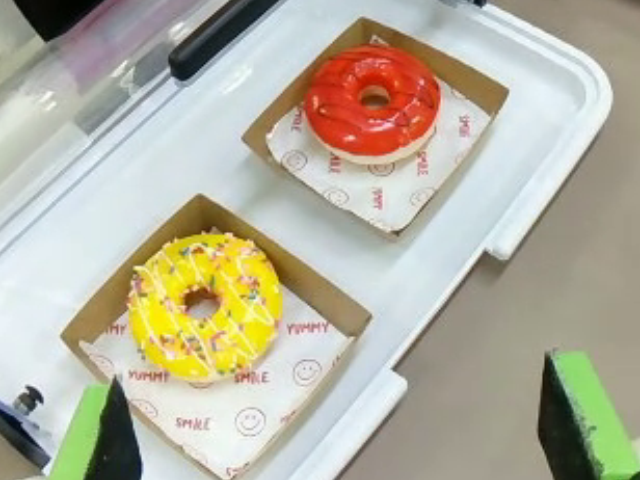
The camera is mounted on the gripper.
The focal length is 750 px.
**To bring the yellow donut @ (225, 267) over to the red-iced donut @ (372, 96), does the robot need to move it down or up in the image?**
up

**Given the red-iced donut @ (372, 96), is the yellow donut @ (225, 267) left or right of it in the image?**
left

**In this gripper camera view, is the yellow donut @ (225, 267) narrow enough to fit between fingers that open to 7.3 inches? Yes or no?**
Yes

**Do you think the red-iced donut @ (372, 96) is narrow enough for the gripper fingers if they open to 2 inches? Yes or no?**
No

